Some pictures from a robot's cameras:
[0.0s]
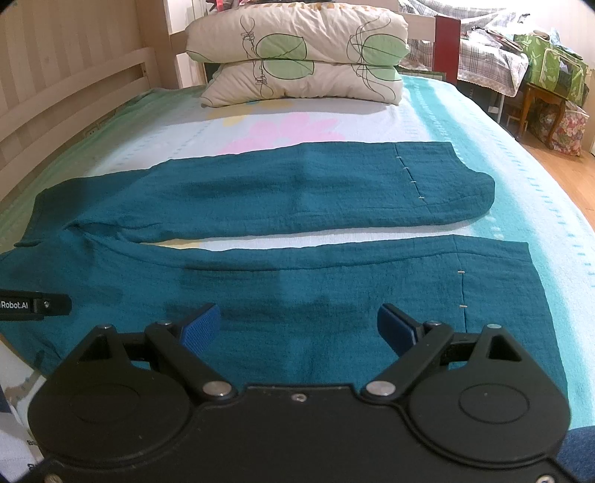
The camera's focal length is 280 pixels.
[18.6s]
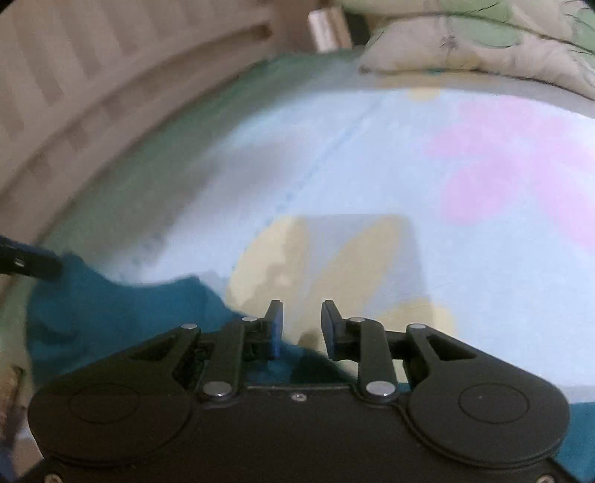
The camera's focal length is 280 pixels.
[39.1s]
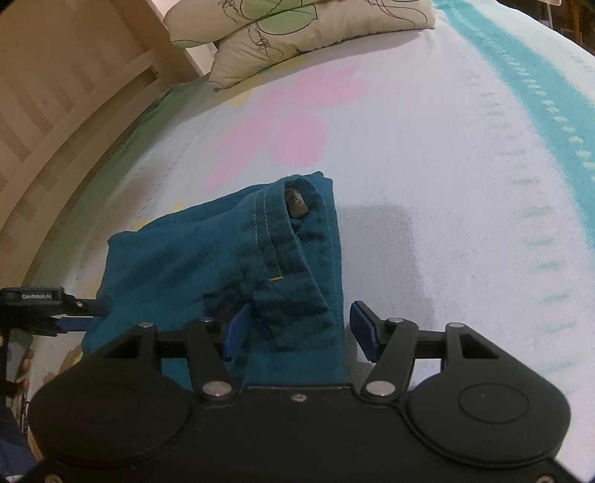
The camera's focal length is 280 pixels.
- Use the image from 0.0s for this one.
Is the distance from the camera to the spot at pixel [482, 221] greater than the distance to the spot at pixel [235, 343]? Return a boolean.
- true
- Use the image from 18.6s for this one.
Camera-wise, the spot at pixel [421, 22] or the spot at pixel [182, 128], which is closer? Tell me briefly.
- Pretty sure it's the spot at pixel [421, 22].
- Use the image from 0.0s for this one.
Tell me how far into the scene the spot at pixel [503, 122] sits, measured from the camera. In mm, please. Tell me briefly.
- Looks like 1347 millimetres.
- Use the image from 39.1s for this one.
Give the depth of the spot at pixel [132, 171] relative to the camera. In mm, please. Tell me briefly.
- Estimated at 609 millimetres.
